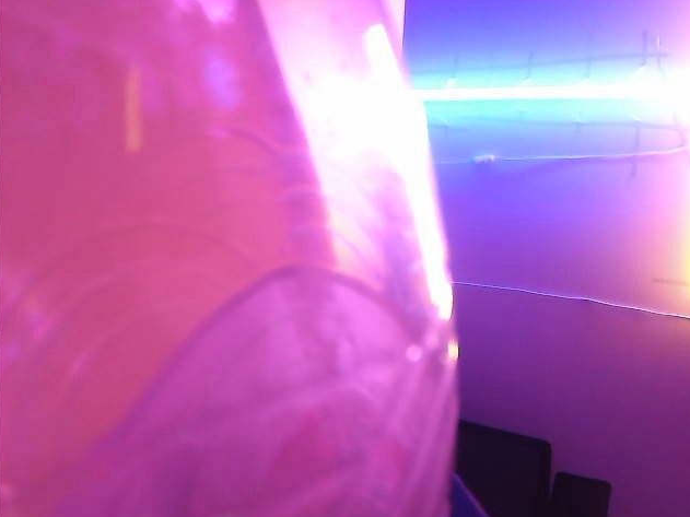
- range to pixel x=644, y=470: 5.0 ft
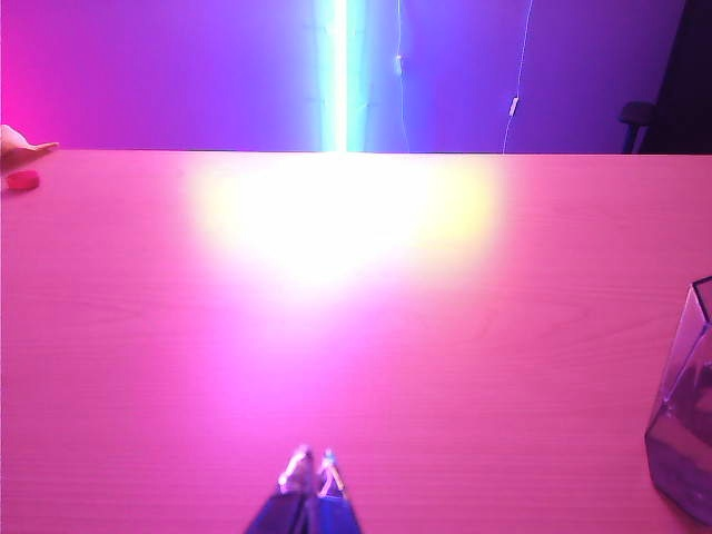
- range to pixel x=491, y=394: 1.0 ft
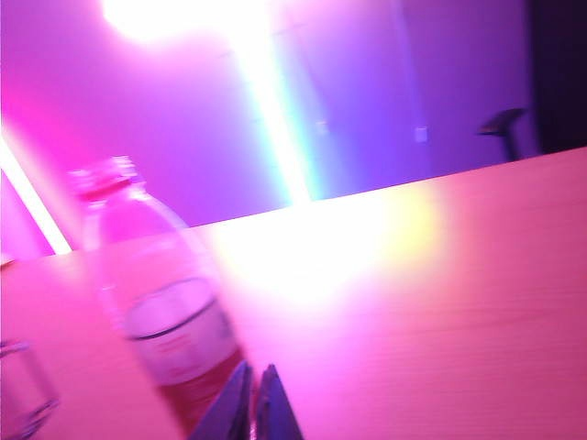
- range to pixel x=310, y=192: 6.8 ft
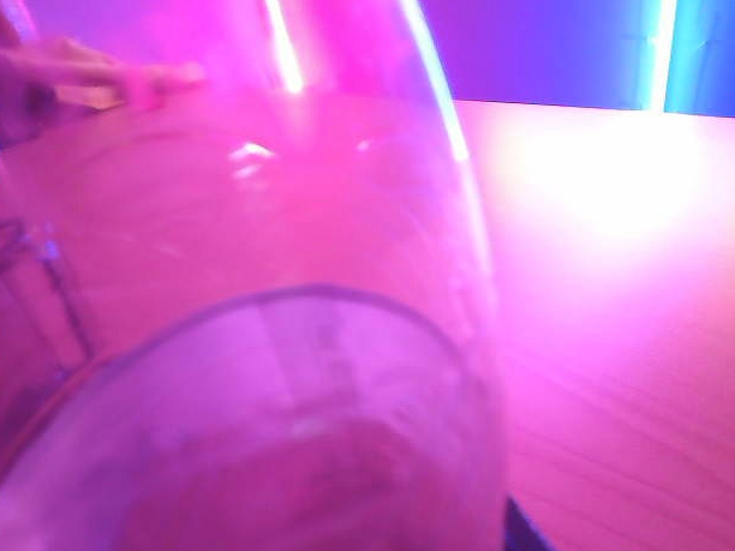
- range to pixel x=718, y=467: 0.6 ft
